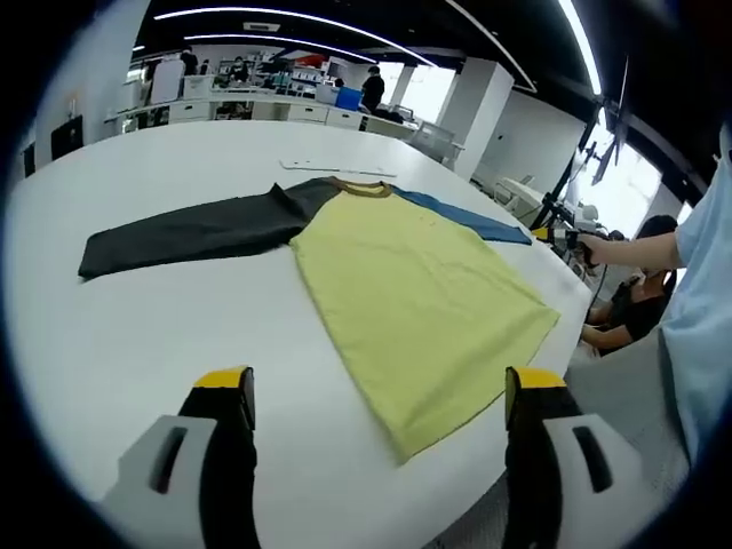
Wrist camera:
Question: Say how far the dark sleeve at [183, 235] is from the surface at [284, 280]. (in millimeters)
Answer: approximately 147 millimeters

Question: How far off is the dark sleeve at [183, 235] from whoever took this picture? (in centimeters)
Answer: approximately 22 centimeters

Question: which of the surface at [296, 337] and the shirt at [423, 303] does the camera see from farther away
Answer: the shirt at [423, 303]

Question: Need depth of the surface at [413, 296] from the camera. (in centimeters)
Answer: approximately 27 centimeters

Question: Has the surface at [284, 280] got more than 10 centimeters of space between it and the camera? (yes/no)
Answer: yes

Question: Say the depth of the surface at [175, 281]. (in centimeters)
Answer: approximately 17 centimeters

